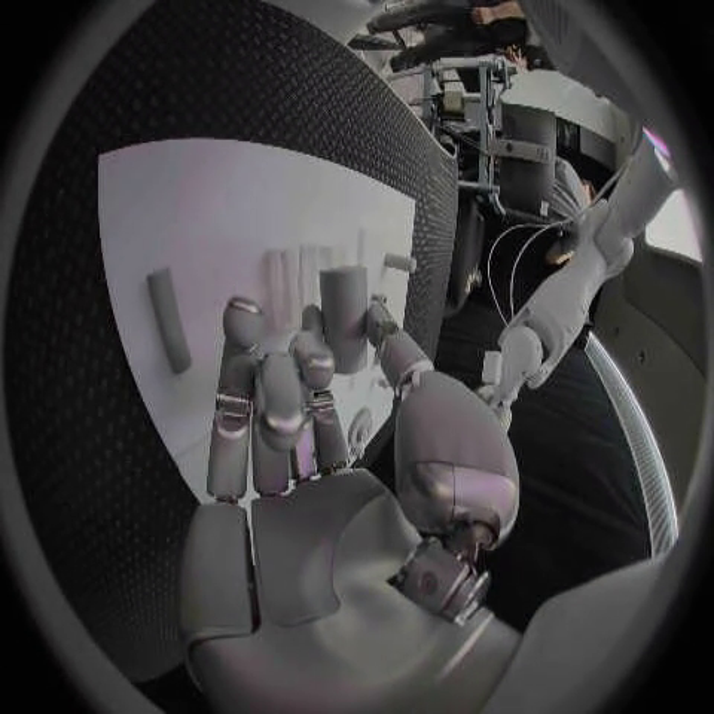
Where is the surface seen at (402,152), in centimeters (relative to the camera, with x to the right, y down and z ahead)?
(7.6, -24.5, 23.4)

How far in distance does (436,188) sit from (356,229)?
30.6cm

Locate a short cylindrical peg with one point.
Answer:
(345, 319)

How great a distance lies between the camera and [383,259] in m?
0.25

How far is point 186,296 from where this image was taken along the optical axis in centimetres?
9.7

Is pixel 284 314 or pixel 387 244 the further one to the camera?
pixel 387 244

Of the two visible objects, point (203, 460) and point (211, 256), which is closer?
point (211, 256)

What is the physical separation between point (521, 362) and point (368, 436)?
29.0 cm

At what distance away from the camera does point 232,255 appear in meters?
0.11

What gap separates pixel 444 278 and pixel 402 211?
0.35 m

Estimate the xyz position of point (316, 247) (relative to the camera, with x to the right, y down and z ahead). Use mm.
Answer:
(-32, -78, 168)

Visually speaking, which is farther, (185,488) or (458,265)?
(458,265)

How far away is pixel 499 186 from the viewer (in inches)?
28.21

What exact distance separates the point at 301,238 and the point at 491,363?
32.0cm

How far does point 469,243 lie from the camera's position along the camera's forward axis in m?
1.01

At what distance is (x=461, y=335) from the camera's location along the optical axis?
161.9 centimetres

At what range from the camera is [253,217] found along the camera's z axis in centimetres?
11.7

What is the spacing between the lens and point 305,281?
16.7 centimetres
